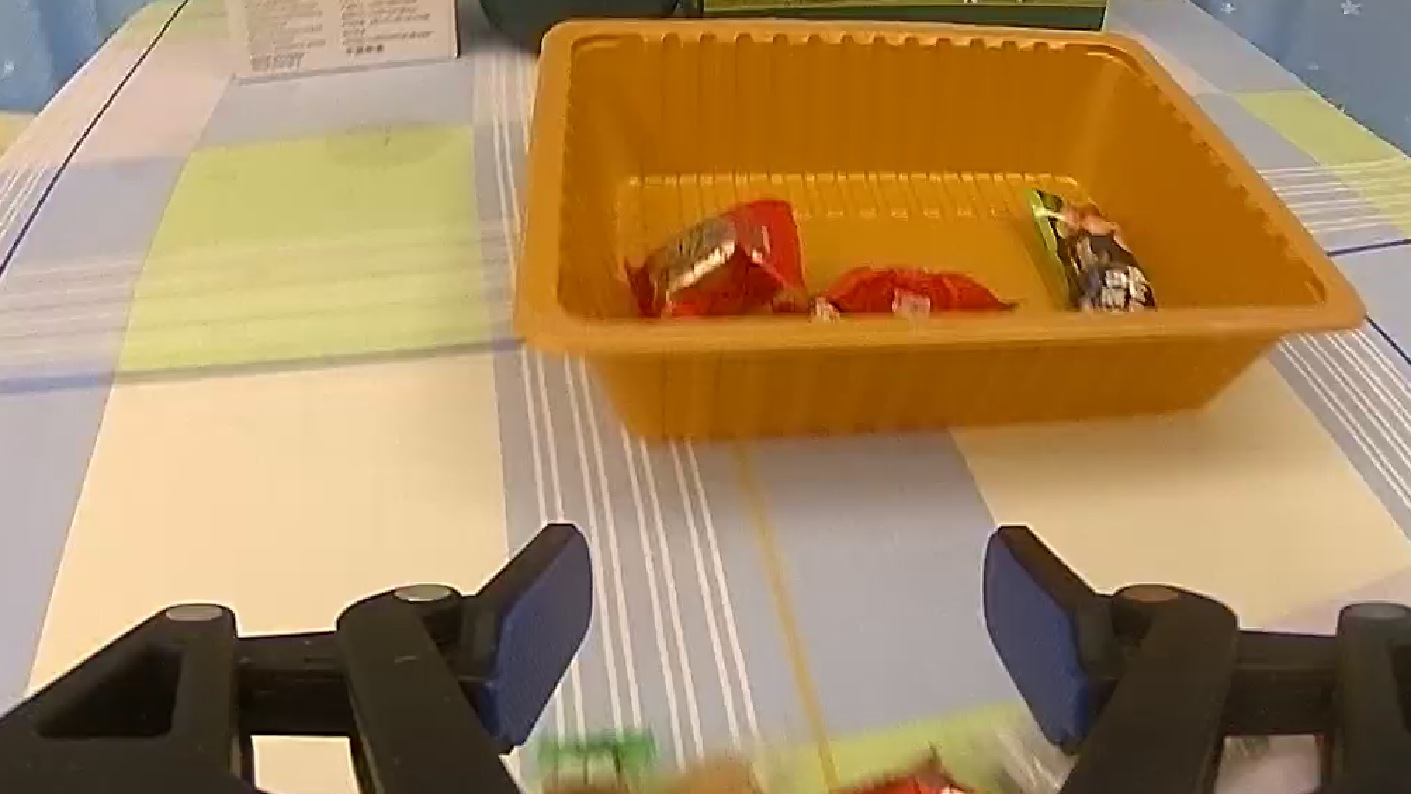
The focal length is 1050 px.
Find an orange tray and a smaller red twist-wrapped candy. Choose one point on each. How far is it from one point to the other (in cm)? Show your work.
Orange tray: at (907, 139), depth ≈ 46.7 cm
Smaller red twist-wrapped candy: at (735, 260), depth ≈ 35.7 cm
Difference across the image ≈ 9.1 cm
Depth difference = 46.7 − 35.7 = 11.0 cm
Straight-line distance = √(difference across the image² + depth difference²) = √(9.1² + 11.0²) = 14.3 cm
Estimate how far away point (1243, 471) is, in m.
0.341
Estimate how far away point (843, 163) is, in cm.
46.8
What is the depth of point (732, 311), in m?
0.361
